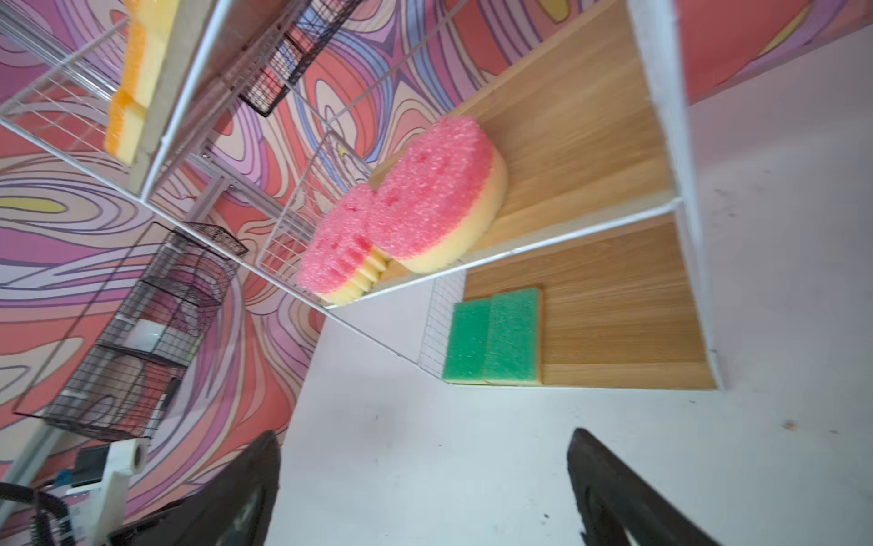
1. Under 2 inches from my fingertips to the pink smiley sponge @ <441, 194>? Write 1 for yes and 0 for no.
0
2. To center the gripper on the bottom board @ <619, 313>, go left or right?
right
3. Quick check: fingertips to the bottom board @ <619, 313>, along the approach axis, how far? Round it.
9 inches
